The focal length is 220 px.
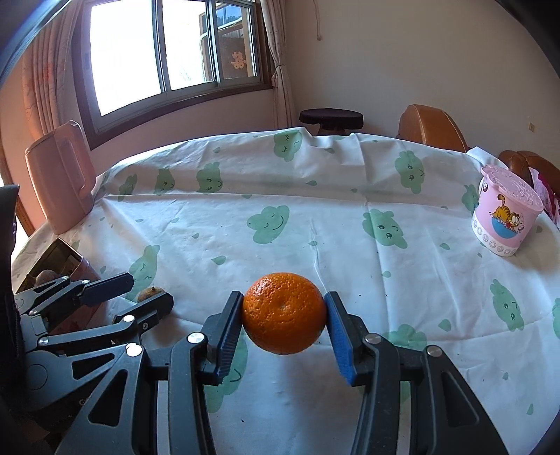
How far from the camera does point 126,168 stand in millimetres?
324

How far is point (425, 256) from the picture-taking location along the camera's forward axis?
6.85 inches

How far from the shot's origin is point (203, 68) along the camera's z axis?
3.890 feet

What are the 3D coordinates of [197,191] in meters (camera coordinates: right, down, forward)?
(-0.125, -0.073, 0.295)

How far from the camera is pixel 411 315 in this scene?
0.434 ft

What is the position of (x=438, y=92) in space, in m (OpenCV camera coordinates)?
(1.511, -1.442, 1.278)

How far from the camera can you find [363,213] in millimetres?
230

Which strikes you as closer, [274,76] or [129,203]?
[129,203]

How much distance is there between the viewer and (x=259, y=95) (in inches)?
65.99

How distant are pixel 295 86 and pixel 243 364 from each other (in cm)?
251.0

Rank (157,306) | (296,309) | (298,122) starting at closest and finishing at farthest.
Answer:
(296,309) < (157,306) < (298,122)

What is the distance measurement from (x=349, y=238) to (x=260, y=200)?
0.404 ft

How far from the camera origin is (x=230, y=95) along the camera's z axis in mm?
1394

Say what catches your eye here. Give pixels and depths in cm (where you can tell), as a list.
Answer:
- dark stool [330,117]: 155.7 cm
- pink lidded cartoon cup [504,217]
- pink jug [61,178]

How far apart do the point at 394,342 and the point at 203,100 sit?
1.645 meters

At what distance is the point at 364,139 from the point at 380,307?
23.6 centimetres

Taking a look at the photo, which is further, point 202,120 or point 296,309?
point 202,120

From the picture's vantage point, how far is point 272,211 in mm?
245
